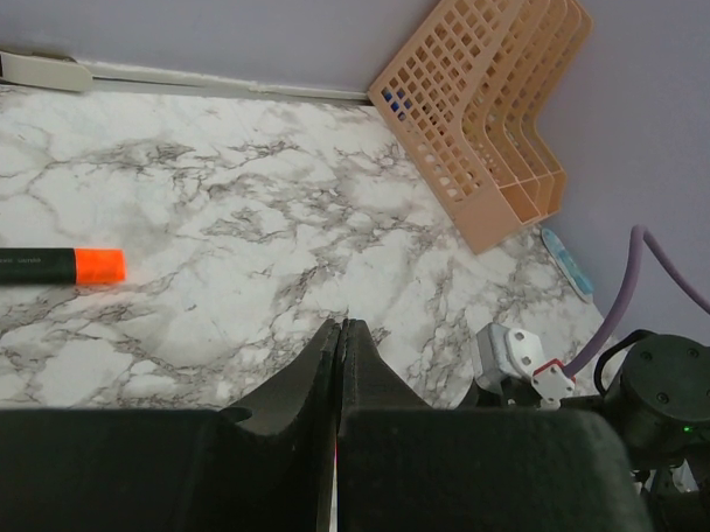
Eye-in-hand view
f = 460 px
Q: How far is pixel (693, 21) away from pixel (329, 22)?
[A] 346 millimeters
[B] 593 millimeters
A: [B] 593 millimeters
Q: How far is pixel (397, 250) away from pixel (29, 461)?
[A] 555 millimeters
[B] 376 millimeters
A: [A] 555 millimeters
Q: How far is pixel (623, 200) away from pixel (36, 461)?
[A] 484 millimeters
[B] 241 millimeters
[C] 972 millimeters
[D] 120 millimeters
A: [C] 972 millimeters
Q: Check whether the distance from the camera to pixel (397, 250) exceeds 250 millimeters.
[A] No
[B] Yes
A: [B] Yes
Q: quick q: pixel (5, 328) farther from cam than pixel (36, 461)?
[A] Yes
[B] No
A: [A] Yes
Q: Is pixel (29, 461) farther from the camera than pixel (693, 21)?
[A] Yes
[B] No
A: [B] No
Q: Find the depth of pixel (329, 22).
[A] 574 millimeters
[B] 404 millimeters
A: [A] 574 millimeters
